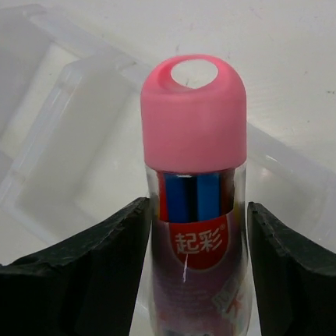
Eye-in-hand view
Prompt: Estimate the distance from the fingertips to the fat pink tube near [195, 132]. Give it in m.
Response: 0.046

